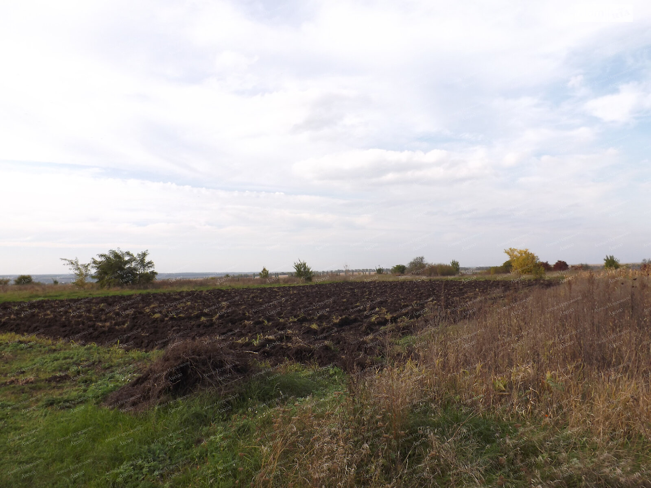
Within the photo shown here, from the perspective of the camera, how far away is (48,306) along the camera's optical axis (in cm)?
1691

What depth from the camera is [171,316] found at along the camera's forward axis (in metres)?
12.7

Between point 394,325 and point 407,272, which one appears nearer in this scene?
point 394,325

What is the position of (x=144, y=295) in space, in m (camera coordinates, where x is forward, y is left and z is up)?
(22.81, 11.22, -3.17)

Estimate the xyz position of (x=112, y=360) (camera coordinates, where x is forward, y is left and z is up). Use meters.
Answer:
(7.77, 4.50, -2.46)

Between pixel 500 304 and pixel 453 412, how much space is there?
7.21m

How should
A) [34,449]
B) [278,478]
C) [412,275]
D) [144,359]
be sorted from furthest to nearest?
[412,275] > [144,359] > [34,449] > [278,478]

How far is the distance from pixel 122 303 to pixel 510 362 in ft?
57.0

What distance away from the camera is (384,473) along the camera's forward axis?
3.41 meters

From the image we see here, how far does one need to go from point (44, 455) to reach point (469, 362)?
5.40m

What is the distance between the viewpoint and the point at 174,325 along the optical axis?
37.5 ft

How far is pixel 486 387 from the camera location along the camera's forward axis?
4422 mm

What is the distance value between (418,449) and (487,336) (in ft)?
10.2

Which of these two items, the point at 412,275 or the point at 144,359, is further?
the point at 412,275

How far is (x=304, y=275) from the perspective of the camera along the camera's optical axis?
37.1 m

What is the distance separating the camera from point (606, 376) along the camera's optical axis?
4660 millimetres

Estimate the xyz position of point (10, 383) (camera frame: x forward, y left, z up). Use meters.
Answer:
(6.41, 5.50, -2.44)

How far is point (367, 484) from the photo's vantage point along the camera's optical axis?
10.8 ft

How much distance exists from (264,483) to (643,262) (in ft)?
102

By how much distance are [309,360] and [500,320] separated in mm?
3831

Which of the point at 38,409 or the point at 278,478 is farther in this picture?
the point at 38,409

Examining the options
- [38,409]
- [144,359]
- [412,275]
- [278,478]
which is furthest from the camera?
[412,275]

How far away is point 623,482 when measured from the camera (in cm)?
300
